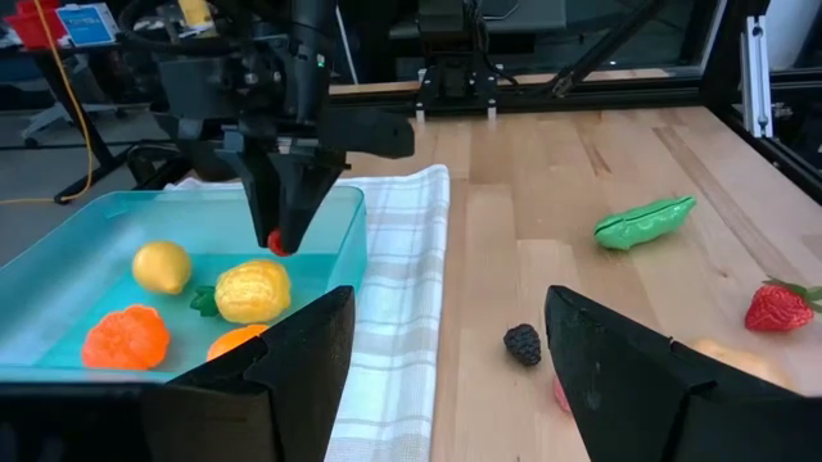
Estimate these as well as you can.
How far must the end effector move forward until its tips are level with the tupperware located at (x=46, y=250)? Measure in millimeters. 206mm or so.
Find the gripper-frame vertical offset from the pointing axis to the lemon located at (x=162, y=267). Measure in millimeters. In gripper coordinates, the vertical correction needed to align with the lemon located at (x=162, y=267) is 84mm down.
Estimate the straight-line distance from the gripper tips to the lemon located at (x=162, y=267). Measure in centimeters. The fingertips are 31.2cm from the lemon located at (x=162, y=267).
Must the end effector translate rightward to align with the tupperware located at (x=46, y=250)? Nope
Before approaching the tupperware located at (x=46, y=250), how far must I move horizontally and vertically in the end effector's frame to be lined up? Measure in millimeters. The alignment correction needed for the tupperware located at (x=46, y=250) in the tool frame is 304mm to the left and 68mm down.
